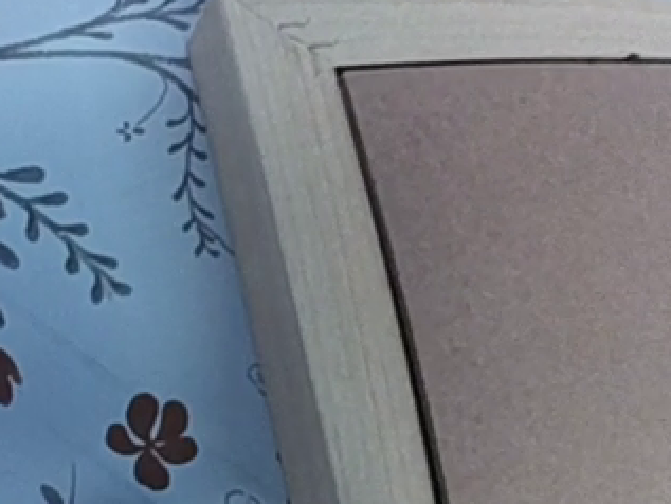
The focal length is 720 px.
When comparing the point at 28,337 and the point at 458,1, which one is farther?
the point at 458,1

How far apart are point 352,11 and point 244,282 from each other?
0.05 m

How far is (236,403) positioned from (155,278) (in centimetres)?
2.8

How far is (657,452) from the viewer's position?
0.15 metres

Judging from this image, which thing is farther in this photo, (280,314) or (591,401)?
(591,401)

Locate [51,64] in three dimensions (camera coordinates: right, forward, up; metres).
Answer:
(-0.054, 0.130, 0.038)

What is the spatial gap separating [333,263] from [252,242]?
0.051 ft

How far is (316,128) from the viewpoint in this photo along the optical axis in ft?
0.40

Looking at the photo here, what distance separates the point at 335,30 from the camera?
0.13m

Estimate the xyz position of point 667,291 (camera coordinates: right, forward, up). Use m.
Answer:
(0.078, 0.157, -0.008)

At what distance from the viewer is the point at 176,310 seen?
132 mm

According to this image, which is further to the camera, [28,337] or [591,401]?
[591,401]

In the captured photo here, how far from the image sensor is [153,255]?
132mm

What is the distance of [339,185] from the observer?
123mm

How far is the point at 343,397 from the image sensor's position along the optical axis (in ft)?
0.38

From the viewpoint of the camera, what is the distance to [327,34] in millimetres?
126

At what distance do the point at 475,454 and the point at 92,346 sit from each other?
0.07 m

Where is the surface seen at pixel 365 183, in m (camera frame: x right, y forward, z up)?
(0.005, 0.128, 0.012)

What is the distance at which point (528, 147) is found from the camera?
0.481ft

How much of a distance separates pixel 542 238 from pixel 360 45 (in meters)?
0.05

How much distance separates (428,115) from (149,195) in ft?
0.18
